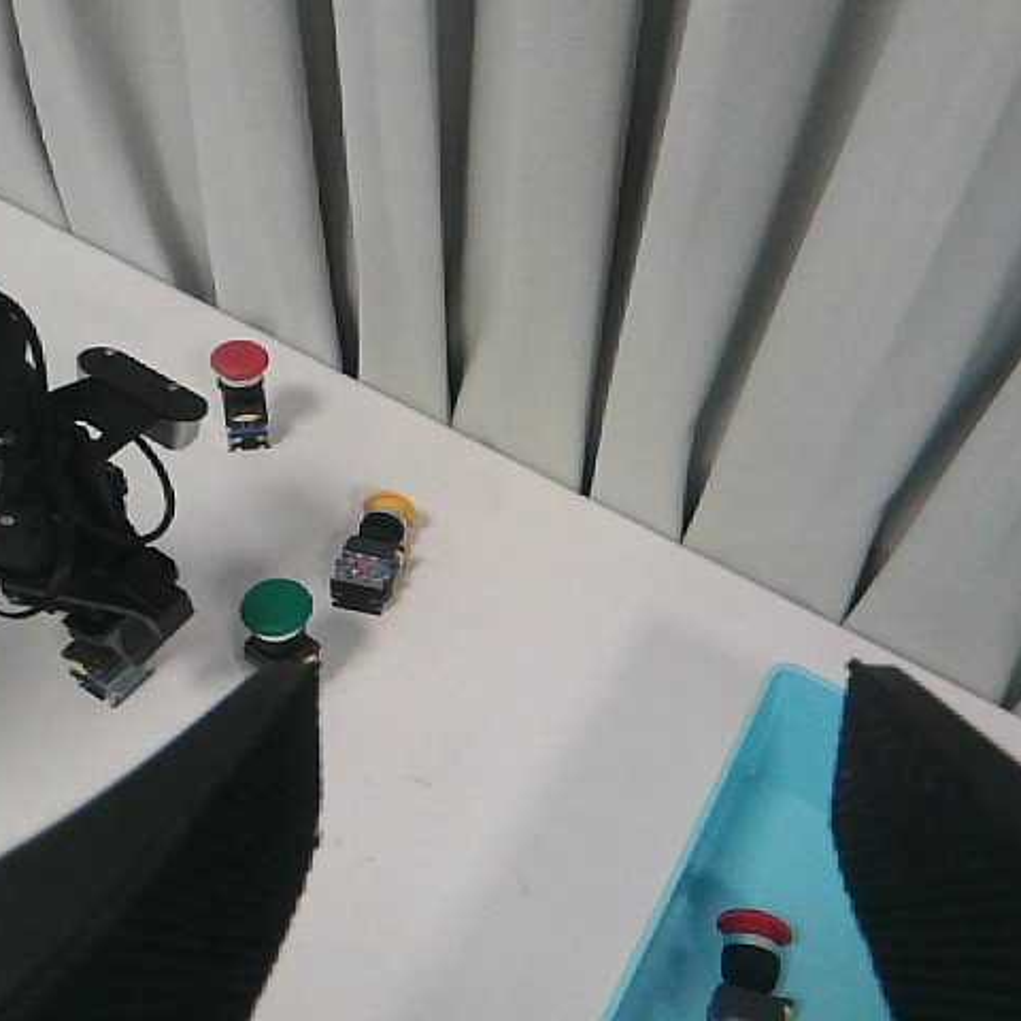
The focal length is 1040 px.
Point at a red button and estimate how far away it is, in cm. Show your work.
Position in the image: (239, 366)
Endpoints: (211, 361), (269, 361)
Apparent size = 269 - 211 = 58 px
Real size ≈ 3.8 cm
Distance = focal length * real size / apparent size = 1040 * 3.8 / 58 = 68.1 cm
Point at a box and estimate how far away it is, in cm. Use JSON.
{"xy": [798, 817], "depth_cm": 61.3}
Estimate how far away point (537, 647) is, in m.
0.684
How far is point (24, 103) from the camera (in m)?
0.830
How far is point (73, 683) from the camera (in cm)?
61.7
